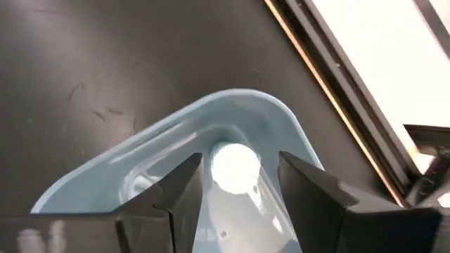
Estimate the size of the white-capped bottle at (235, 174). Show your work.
Physical span ≈ 2.9 cm
Opposite edges: (235, 143), (235, 194)
Span in the image = 194 − 143 = 51 px
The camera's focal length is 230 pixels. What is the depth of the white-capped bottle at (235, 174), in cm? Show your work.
Distance = focal length × physical span / span in the image = 230 × 2.9 / 51 = 13.1 cm
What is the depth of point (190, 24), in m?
0.192
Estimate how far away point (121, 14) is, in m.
0.185
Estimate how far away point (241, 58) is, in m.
0.197
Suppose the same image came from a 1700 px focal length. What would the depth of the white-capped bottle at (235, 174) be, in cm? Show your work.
Distance = focal length × physical span / span in the image = 1700 × 2.9 / 51 = 96.7 cm
